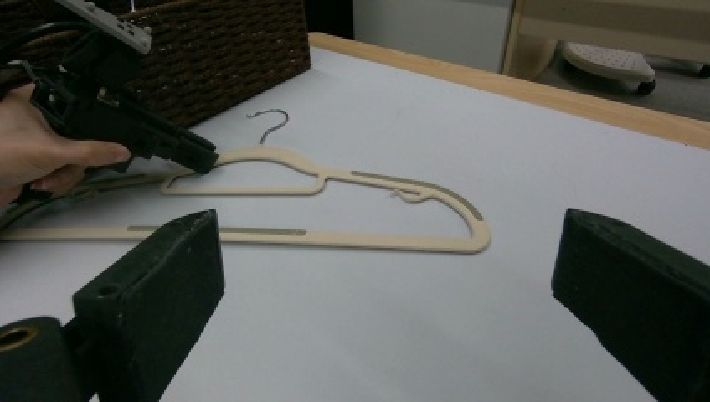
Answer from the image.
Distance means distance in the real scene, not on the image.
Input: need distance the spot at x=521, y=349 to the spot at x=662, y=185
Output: About 19.9 centimeters.
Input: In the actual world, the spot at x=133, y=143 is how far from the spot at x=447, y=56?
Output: Close to 145.8 centimeters.
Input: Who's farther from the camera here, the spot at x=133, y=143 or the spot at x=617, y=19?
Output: The spot at x=617, y=19 is deeper.
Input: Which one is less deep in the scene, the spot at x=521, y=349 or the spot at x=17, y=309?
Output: The spot at x=521, y=349 is closer to the camera.
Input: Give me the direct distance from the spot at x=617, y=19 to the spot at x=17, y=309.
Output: roughly 152.6 centimeters
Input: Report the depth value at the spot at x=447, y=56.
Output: Looks like 151.2 centimeters.
